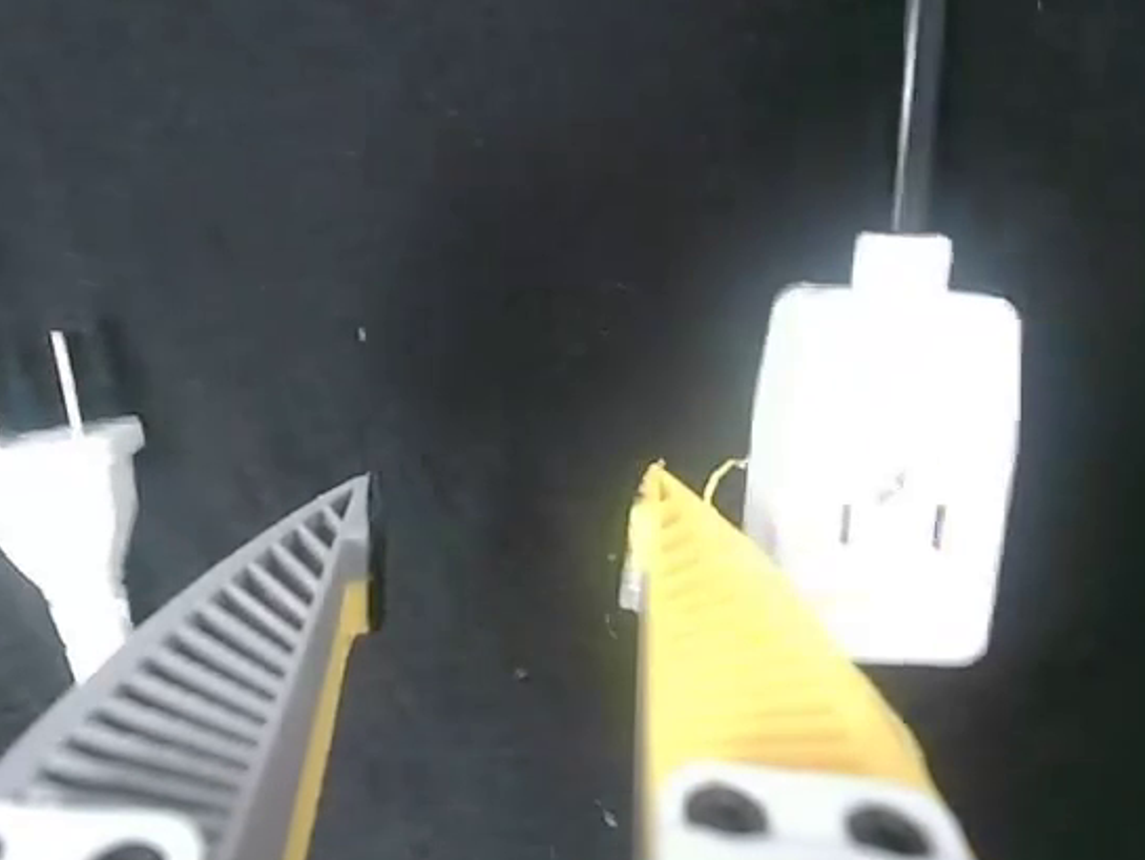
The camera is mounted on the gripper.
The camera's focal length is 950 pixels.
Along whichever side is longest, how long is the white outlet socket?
5.6 cm

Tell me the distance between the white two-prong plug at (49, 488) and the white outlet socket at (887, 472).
11.4 cm

